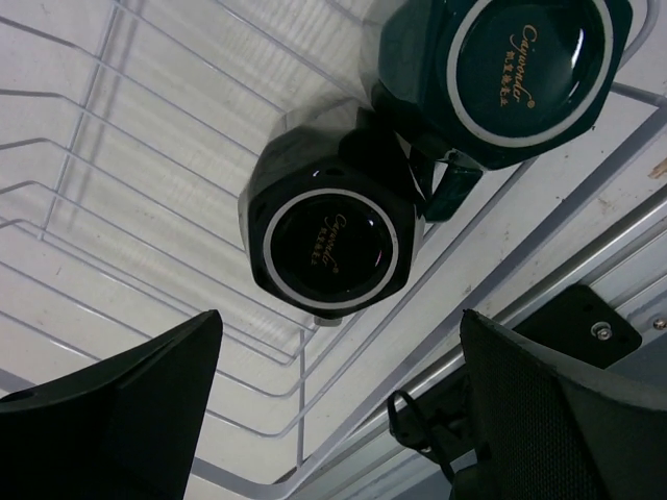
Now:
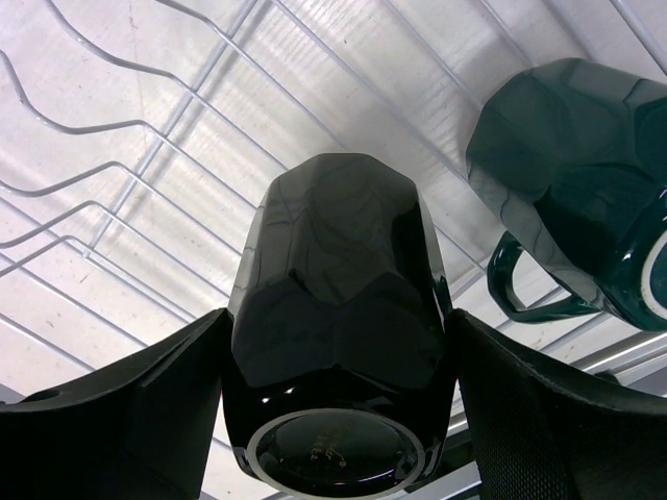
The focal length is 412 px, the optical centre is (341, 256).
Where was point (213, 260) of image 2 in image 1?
[166, 231]
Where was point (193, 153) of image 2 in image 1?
[122, 125]
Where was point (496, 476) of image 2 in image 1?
on the gripper
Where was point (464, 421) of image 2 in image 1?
[447, 364]
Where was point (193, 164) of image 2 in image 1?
[124, 136]
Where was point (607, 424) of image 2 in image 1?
on the gripper
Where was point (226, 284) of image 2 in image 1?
[184, 253]
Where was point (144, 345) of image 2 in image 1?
[127, 327]
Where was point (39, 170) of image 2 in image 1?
out of view
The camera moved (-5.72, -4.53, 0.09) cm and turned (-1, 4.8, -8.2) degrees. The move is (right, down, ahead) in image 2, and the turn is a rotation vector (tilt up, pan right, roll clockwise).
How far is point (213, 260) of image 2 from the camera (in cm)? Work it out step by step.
Same point in image 1: (166, 231)
Lens distortion: small
With the camera's turn undone = (166, 231) rotated by (1, -4.8, 8.2) degrees = (130, 194)
Disparity in x = 130 - 213 = -83 px
Pixels from centre = 130 - 341 = -211 px
Depth = (focal length × move right - pixels from centre × move ahead) / disparity = (412 × (-5.72) - (-211) × 0.09) / (-83) = (-2356.64 - (-18.99)) / (-83) = -2337.65 / (-83) = 28.2 cm
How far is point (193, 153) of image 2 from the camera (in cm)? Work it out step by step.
Same point in image 1: (122, 125)
Lens distortion: small
With the camera's turn undone = (122, 125) rotated by (1, -4.8, 8.2) degrees = (97, 76)
Disparity in x = 97 - 193 = -96 px
Pixels from centre = 97 - 341 = -244 px
Depth = (focal length × move right - pixels from centre × move ahead) / disparity = (412 × (-5.72) - (-244) × 0.09) / (-96) = (-2356.64 - (-21.96)) / (-96) = -2334.68 / (-96) = 24.3 cm
